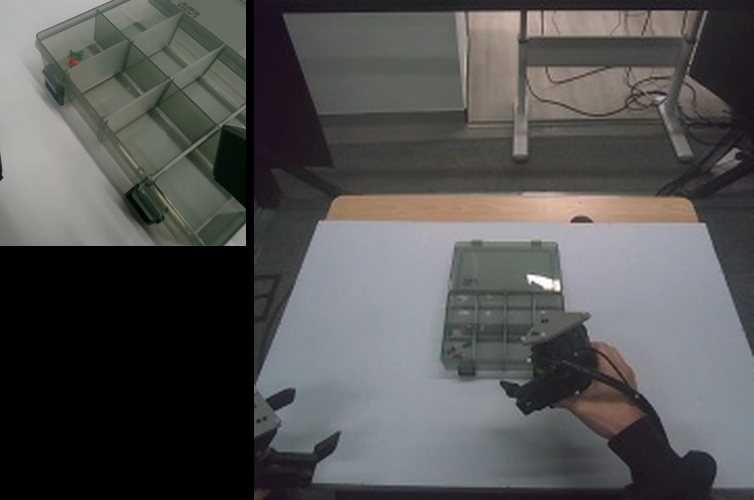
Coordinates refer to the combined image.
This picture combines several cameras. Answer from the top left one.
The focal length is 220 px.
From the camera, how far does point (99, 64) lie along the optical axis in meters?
0.184

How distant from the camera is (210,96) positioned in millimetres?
227

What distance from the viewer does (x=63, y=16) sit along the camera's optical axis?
0.246 metres

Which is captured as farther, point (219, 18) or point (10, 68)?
point (219, 18)

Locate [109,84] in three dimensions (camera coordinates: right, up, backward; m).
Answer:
(-0.014, 0.037, -0.213)

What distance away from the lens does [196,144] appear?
0.167 meters

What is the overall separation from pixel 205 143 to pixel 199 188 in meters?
0.036

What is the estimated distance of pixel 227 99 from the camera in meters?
0.228

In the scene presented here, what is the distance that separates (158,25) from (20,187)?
0.177 meters

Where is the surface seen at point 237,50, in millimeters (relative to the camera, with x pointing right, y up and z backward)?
(120, 78, -262)

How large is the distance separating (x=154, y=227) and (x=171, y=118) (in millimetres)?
90

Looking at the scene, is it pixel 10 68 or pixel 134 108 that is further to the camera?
pixel 10 68

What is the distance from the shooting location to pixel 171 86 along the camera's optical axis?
17.9cm

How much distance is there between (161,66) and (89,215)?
0.519 feet

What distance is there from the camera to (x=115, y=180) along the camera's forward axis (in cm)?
17.5

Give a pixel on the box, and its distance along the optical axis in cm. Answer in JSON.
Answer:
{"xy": [94, 115], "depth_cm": 15.4}

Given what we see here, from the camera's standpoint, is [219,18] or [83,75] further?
[219,18]

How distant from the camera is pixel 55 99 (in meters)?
0.189
